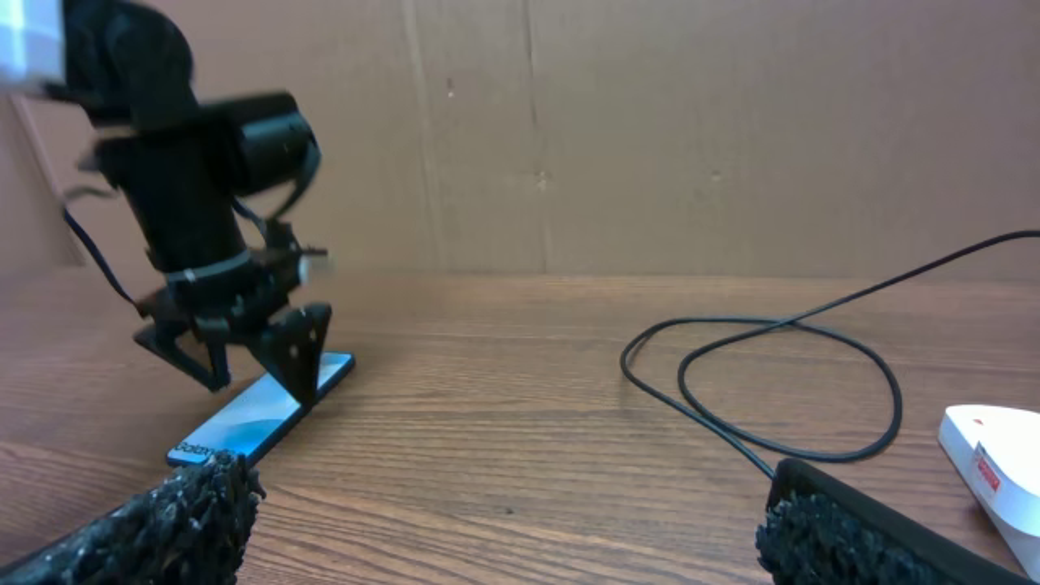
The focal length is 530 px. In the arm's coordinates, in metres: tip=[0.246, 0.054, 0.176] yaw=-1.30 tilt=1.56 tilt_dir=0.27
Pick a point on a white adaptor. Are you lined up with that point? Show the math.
White adaptor: pixel (1009, 468)
Going straight down, the gripper lands: below the image
Gap right in the image ≈ 0.225 m
Gap up in the image ≈ 0.123 m
Image right, in the arm's axes = (cos(yaw), sin(yaw)) = (cos(-1.30), sin(-1.30)) = (0.267, -0.964)
Image up, in the arm's axes = (-sin(yaw), cos(yaw)) = (0.964, 0.267)
Move = gap right × image right + gap up × image up = 0.225 × (0.267, -0.964) + 0.123 × (0.964, 0.267) = (0.179, -0.184) m
Goal = tip + move = (0.246, 0.054) + (0.179, -0.184) = (0.425, -0.130) m
Distance to move = √(0.179² + (-0.184)²) = 0.257 m
Lined up (within 0.02 m)? 0.257 ≥ 0.02, so no
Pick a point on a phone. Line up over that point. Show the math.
Phone: pixel (262, 415)
Going straight down, the gripper lands: below the image
Gap right in the image ≈ -0.229 m
Gap up in the image ≈ 0.272 m
Image right, in the arm's axes = (cos(yaw), sin(yaw)) = (cos(-1.30), sin(-1.30)) = (0.267, -0.964)
Image up, in the arm's axes = (-sin(yaw), cos(yaw)) = (0.964, 0.267)
Move = gap right × image right + gap up × image up = -0.229 × (0.267, -0.964) + 0.272 × (0.964, 0.267) = (0.201, 0.293) m
Goal = tip + move = (0.246, 0.054) + (0.201, 0.293) = (0.447, 0.347) m
Distance to move = √(0.201² + 0.293²) = 0.355 m
Already lined up (within 0.02 m)? 0.355 ≥ 0.02, so no
